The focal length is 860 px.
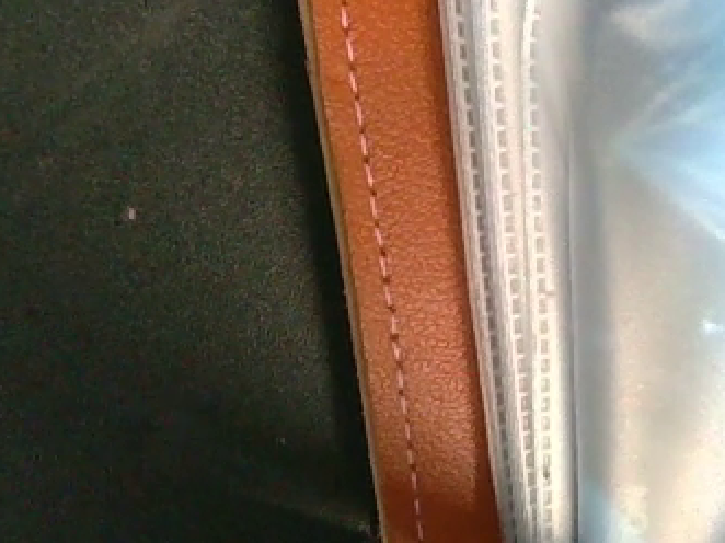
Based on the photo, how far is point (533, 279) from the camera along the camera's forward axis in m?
0.086

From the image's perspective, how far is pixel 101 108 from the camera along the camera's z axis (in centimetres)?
8.3

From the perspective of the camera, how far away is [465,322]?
8.8 cm

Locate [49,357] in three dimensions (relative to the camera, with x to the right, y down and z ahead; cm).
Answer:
(-2.8, 0.8, 8.3)

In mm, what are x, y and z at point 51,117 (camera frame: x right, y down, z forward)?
(-27, -14, 82)

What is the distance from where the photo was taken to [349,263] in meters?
0.086

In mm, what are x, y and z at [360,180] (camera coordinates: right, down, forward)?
(0, -9, 85)

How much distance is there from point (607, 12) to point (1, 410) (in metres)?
0.068

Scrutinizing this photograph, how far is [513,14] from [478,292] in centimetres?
2.7

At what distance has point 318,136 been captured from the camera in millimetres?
87

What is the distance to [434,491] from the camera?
0.089 meters

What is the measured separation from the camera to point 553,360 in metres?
0.088

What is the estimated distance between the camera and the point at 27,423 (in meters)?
0.083

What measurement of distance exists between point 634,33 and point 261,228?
41 millimetres

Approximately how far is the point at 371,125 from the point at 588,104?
2.2cm

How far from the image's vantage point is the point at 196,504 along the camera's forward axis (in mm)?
87

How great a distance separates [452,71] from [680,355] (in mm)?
38

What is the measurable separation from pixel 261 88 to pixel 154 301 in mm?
23
